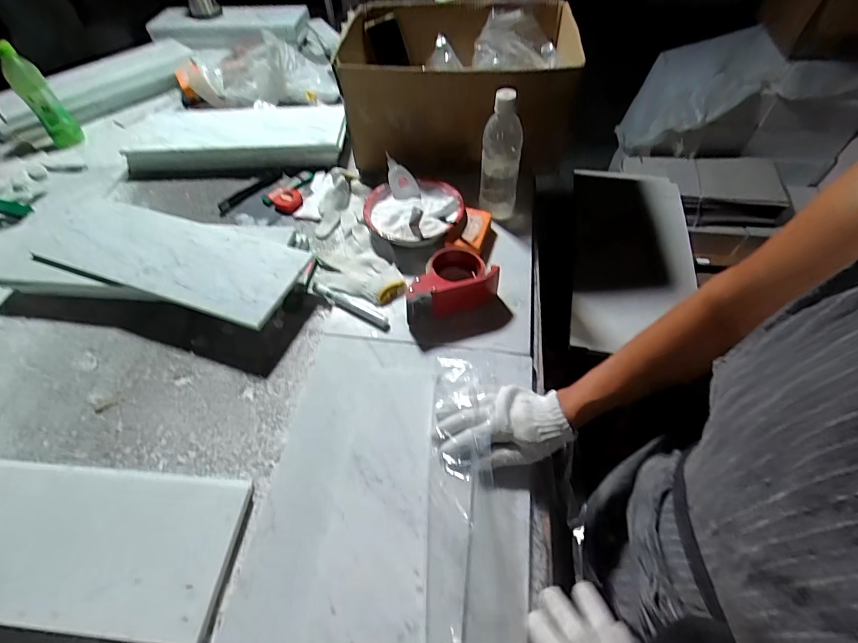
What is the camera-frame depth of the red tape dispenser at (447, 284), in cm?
64.8
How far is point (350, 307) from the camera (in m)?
0.664
